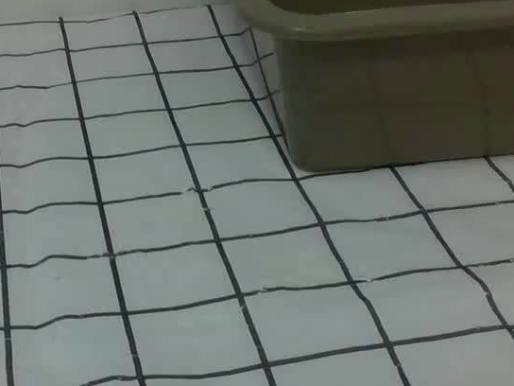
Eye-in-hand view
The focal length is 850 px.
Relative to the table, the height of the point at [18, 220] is 0 millimetres.
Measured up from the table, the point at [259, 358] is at 0 millimetres.
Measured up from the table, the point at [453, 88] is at 48 millimetres.
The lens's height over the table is 237 millimetres.
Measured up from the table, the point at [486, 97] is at 41 millimetres.
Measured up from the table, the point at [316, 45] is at 75 millimetres.
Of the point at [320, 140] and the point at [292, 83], the point at [320, 140] is lower.
